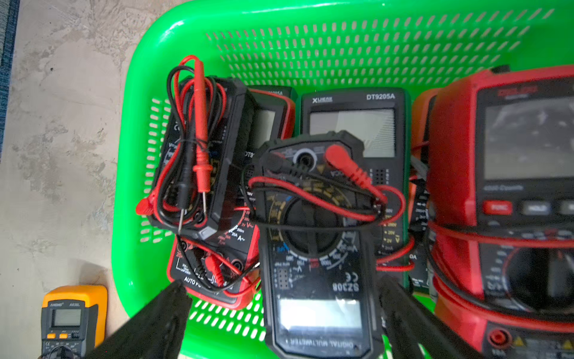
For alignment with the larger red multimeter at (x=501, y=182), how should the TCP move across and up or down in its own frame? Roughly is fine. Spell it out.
twelve centimetres to the right / four centimetres up
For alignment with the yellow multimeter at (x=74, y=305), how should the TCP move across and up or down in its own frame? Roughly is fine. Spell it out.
twenty-nine centimetres to the left / eighteen centimetres down
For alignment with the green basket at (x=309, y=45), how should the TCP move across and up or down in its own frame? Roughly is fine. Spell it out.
two centimetres to the right / eleven centimetres up
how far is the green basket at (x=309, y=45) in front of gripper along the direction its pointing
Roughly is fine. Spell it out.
fourteen centimetres
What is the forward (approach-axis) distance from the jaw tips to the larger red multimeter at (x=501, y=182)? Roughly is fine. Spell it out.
three centimetres
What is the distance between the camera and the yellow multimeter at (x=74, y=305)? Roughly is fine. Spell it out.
twenty-eight centimetres
